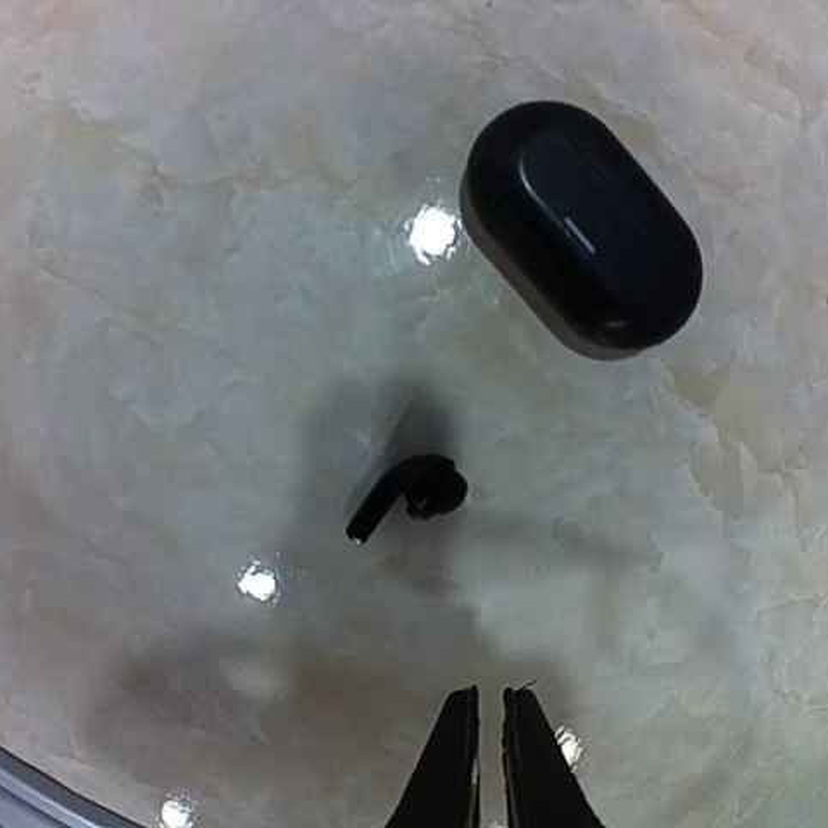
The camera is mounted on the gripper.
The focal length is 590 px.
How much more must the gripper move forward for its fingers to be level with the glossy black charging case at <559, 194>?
Approximately 69 millimeters
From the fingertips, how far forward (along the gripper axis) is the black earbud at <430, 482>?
Approximately 60 millimeters
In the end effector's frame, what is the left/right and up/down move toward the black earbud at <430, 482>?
14 millimeters to the left, then 11 millimeters up
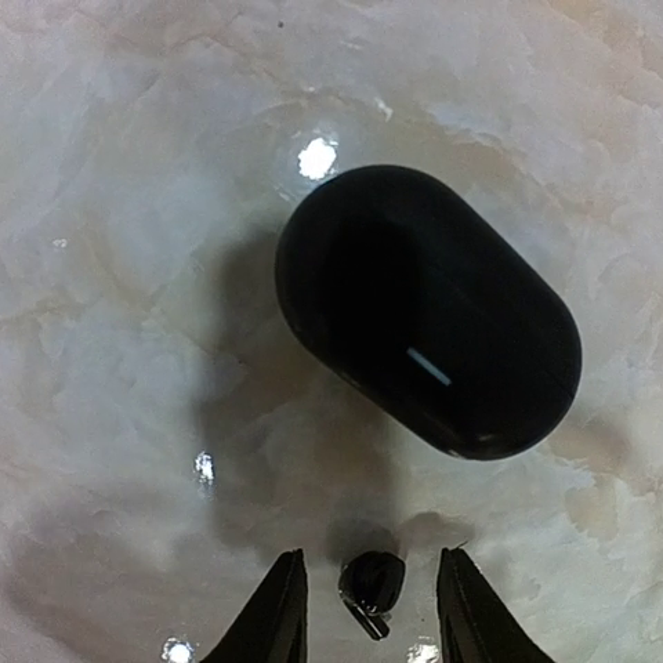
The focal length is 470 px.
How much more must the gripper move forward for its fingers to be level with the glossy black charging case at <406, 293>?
Approximately 10 millimeters
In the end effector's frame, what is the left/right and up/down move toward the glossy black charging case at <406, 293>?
5 millimeters to the right, then 60 millimeters up
